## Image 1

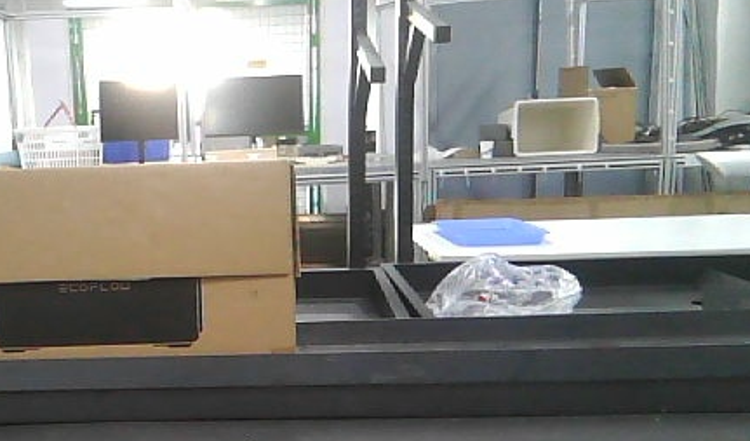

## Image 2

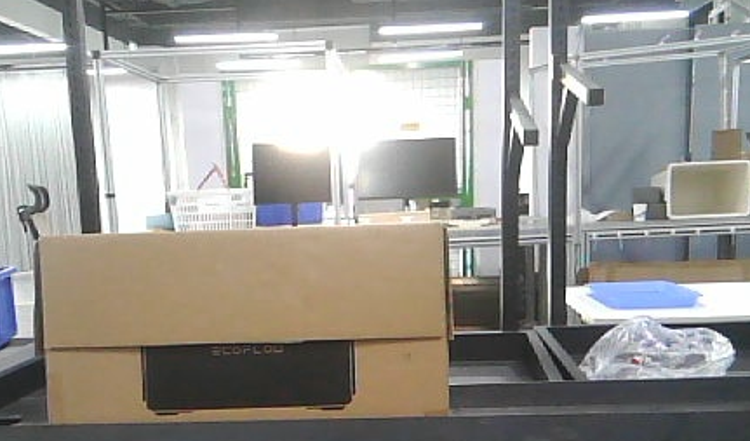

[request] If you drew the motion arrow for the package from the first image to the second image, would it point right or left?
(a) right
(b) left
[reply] (a)
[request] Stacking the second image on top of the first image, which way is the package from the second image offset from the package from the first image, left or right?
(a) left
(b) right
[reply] (b)
